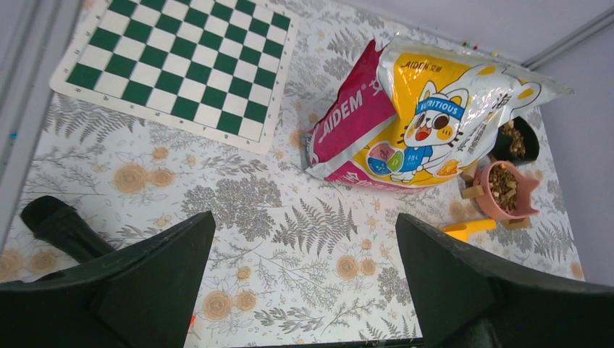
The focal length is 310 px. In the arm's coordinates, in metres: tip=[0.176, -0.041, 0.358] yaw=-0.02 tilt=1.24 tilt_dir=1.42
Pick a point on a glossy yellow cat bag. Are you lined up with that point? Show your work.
Glossy yellow cat bag: pixel (419, 123)
Where the gripper would land if lowered vertically: (221, 264)
Error right in the image: about 0.218 m
Error up in the image: about 0.174 m
Image right, in the arm's axes = (cos(yaw), sin(yaw)) = (cos(-0.02), sin(-0.02)) = (1.000, -0.020)
Image up, in the arm's axes = (-sin(yaw), cos(yaw)) = (0.020, 1.000)
Move = error right * image right + error up * image up = 0.218 * (1.000, -0.020) + 0.174 * (0.020, 1.000) = (0.221, 0.170) m
Target = tip + move = (0.176, -0.041) + (0.221, 0.170) = (0.397, 0.129) m
Distance to move = sqrt(0.221^2 + 0.170^2) = 0.279 m
Lined up (within 0.02 m)? 0.279 >= 0.02, so no
